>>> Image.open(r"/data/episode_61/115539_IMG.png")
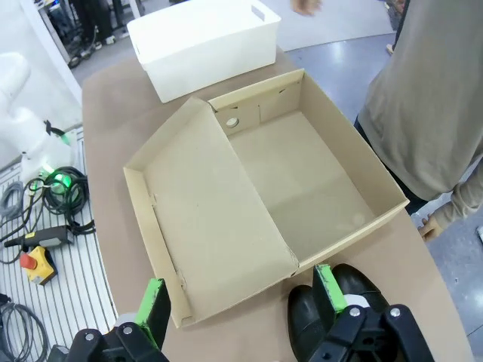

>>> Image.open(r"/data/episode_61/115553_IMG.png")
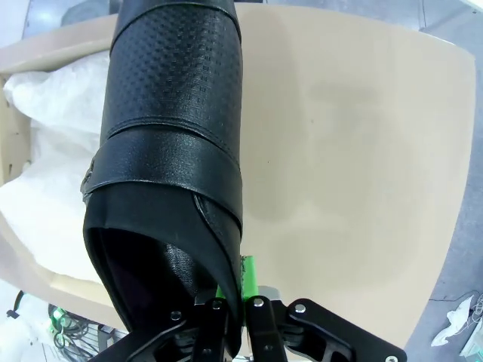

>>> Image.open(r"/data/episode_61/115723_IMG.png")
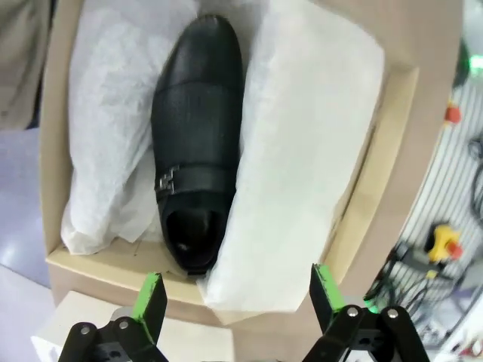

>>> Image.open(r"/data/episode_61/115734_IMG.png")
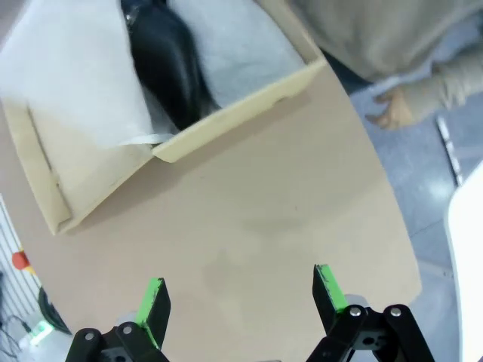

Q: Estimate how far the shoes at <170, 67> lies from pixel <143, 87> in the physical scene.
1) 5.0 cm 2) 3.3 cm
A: 1)
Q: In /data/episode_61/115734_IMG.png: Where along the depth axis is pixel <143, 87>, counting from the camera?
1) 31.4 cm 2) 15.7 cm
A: 1)
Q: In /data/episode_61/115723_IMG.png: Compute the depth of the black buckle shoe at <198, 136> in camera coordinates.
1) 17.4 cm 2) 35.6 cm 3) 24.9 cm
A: 3)
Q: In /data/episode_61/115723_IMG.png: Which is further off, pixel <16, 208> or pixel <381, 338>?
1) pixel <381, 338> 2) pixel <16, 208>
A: 2)
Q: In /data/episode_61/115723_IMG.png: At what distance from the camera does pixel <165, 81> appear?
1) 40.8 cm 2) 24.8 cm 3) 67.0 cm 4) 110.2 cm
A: 2)
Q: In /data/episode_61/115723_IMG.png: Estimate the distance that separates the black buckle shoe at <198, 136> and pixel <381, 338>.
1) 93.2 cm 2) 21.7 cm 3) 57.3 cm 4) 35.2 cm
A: 2)
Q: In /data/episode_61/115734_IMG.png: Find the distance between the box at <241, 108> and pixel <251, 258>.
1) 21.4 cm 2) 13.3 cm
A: 1)
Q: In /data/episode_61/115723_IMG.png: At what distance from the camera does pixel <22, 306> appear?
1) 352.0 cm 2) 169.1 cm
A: 2)
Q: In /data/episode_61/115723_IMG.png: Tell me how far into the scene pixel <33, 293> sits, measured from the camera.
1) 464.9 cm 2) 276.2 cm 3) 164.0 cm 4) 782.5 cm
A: 3)
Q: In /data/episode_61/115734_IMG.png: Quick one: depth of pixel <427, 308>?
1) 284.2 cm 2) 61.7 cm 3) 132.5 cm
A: 3)
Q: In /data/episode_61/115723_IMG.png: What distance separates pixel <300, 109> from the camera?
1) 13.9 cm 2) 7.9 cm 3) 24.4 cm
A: 3)
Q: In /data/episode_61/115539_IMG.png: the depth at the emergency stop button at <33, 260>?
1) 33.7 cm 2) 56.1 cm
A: 2)
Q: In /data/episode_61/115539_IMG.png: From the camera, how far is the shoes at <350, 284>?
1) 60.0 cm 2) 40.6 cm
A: 2)
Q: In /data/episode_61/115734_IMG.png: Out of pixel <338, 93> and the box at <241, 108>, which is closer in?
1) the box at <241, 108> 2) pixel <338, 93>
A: 1)
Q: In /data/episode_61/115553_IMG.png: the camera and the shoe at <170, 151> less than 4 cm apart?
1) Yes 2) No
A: 2)
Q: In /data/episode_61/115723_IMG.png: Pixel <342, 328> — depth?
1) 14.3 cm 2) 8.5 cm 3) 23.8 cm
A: 2)
